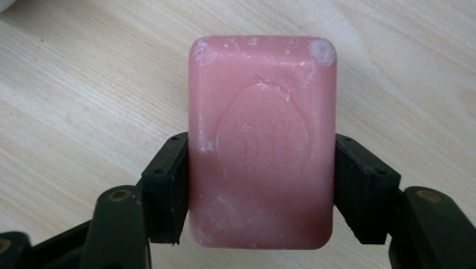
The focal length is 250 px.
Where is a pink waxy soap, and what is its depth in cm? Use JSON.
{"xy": [262, 135], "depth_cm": 8.2}
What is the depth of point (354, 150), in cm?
8.2
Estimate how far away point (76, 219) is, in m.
0.161
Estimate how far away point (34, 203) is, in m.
0.161
